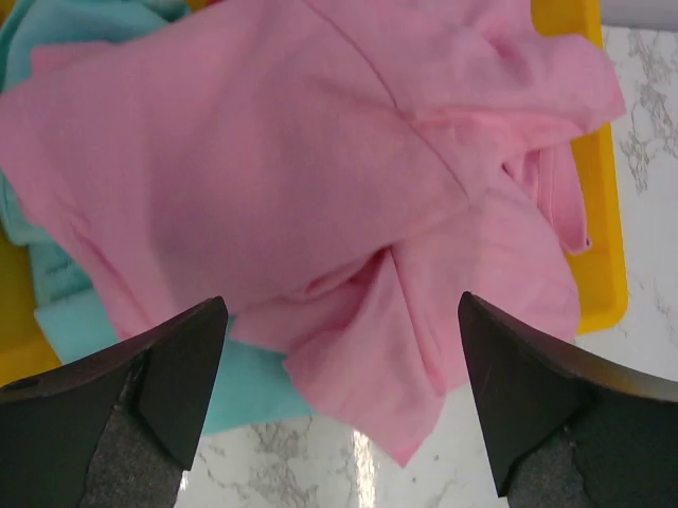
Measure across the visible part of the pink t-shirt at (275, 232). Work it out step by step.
Real span ~ 27.3 cm
Edge pixels: (49, 232), (586, 232)
Apparent span = 586 - 49 = 537 px
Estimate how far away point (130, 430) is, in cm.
8.4
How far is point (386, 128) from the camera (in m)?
0.169
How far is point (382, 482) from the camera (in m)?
0.297
